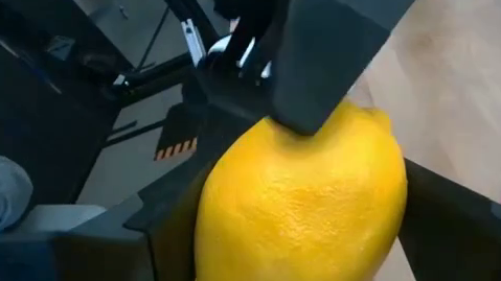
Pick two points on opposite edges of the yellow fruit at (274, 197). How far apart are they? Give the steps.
Real size ~ 5.1 cm
Endpoints: (202, 197), (405, 197)
Size in pixels = 405 - 202 = 203 px
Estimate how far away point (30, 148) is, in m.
2.15
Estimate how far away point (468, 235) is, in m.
0.07
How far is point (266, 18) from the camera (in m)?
0.16
